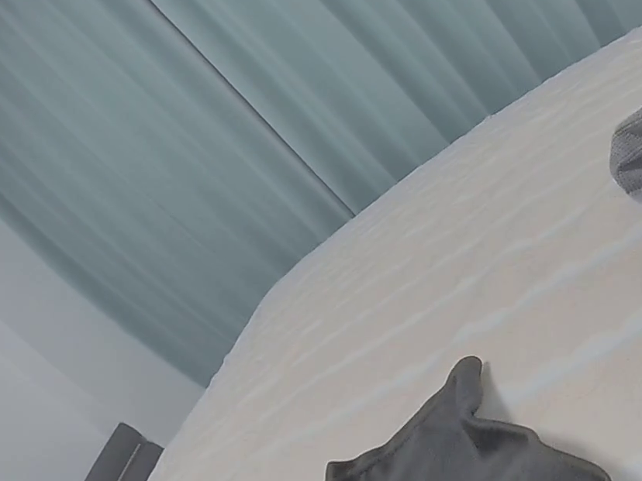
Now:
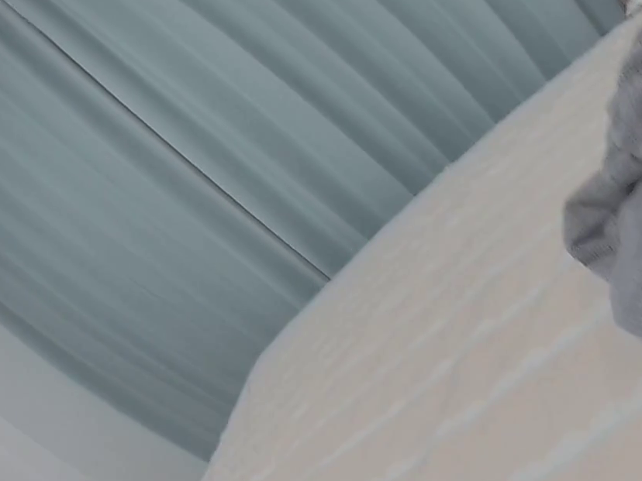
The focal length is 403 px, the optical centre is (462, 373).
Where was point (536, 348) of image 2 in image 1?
[571, 262]
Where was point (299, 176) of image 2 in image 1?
[338, 110]
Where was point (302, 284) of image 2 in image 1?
[328, 218]
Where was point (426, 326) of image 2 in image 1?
[455, 248]
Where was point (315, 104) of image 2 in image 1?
[364, 40]
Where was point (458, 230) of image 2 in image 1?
[497, 169]
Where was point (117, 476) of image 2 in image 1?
[116, 395]
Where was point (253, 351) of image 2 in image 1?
[267, 283]
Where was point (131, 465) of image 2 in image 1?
[131, 385]
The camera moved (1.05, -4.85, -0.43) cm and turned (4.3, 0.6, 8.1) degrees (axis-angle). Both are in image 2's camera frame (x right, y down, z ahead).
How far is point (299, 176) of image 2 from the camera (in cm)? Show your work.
In image 1: (338, 110)
Lens distortion: too large to triangulate
Estimated depth ≈ 114.6 cm
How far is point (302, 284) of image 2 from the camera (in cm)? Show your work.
In image 1: (328, 218)
Lens distortion: too large to triangulate
Estimated depth ≈ 141.1 cm
